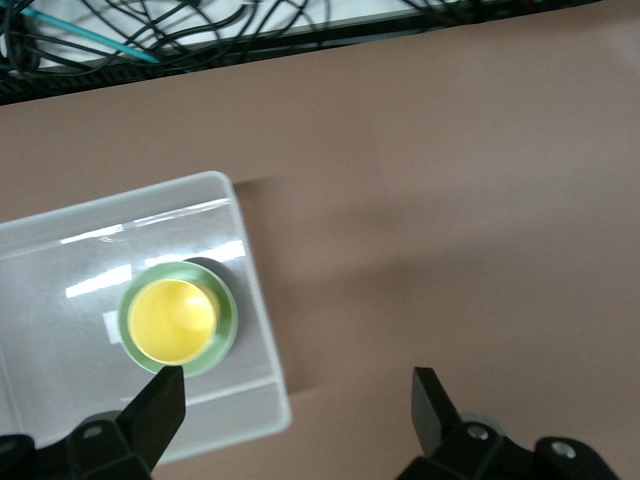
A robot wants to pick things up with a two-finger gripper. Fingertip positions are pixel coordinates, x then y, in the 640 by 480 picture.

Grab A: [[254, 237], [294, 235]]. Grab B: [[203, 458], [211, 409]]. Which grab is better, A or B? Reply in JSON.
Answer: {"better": "B", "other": "finger_hits_object"}

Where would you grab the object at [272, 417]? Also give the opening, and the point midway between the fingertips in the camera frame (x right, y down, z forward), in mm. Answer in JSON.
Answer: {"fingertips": [[265, 377], [301, 390]], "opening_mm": 38, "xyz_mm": [-39, 138, 380]}

